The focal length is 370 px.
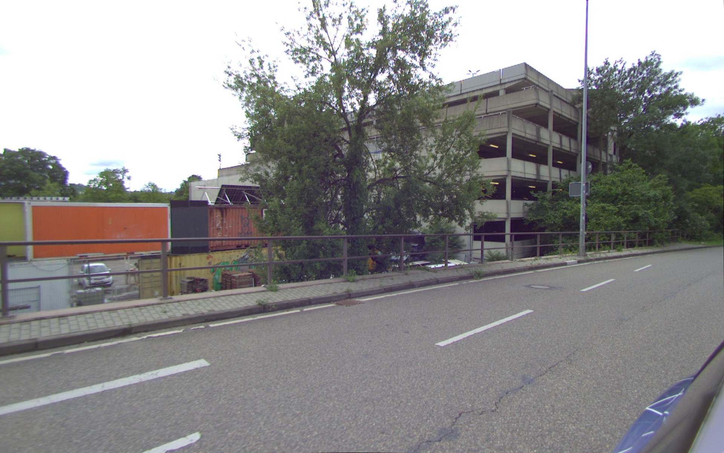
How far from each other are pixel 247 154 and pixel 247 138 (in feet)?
1.59

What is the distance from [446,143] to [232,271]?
601 inches

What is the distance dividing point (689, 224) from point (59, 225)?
153 feet

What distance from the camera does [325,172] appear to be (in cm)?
1069

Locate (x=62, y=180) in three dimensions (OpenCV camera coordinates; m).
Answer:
(-61.40, -8.37, 77.88)

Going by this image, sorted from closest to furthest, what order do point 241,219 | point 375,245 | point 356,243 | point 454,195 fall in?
point 356,243, point 454,195, point 375,245, point 241,219

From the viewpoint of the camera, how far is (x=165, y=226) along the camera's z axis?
2079cm

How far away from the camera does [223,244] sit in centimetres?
2308

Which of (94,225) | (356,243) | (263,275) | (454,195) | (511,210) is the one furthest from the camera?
(511,210)

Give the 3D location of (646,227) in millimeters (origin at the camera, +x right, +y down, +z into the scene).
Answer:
(19103, 344, 24710)

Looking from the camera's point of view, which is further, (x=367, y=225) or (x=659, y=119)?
(x=659, y=119)

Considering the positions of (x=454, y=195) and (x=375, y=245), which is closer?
(x=454, y=195)

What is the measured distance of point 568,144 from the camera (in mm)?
33320

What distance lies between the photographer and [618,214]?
22.8 m

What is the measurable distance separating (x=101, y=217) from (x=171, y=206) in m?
3.33

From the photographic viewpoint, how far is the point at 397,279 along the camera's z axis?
29.9 ft

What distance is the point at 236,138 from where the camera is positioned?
10791mm

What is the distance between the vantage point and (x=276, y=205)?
928 cm

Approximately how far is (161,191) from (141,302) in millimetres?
62040

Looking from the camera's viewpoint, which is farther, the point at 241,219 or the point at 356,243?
the point at 241,219

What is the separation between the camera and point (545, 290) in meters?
8.62

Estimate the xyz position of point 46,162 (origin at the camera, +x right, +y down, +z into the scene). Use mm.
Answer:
(-63161, -11697, 76239)

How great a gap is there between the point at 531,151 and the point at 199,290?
30483mm
